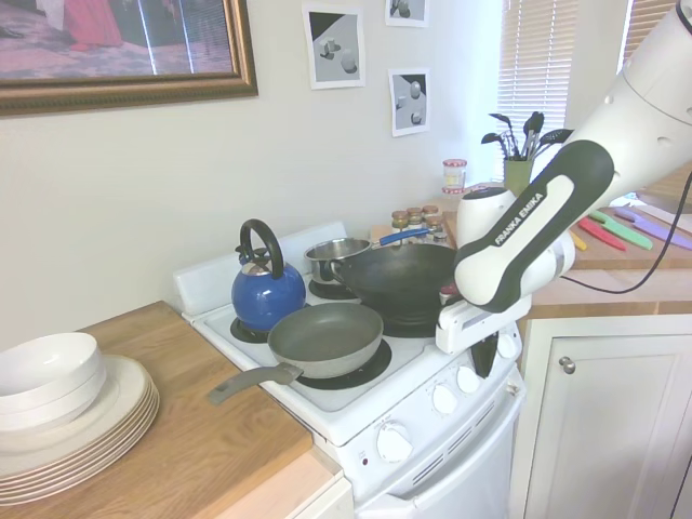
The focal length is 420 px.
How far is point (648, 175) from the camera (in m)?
0.413
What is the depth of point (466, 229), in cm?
64.5
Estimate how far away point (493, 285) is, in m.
0.525
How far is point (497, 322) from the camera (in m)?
0.730
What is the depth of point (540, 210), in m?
0.459
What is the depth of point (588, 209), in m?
0.439
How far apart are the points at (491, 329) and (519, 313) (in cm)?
6.9
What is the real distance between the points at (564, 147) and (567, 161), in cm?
1.9
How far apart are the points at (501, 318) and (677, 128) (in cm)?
41.6
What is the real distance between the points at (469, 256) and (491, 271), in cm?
3.6
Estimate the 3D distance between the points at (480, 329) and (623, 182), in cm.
35.8
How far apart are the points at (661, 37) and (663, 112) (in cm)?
6.3
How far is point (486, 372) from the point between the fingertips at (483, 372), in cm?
1.7
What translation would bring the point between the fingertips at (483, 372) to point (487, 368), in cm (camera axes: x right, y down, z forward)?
0.0, -1.3, -1.8
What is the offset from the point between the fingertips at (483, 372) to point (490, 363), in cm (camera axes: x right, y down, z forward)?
0.6, -2.0, -1.7
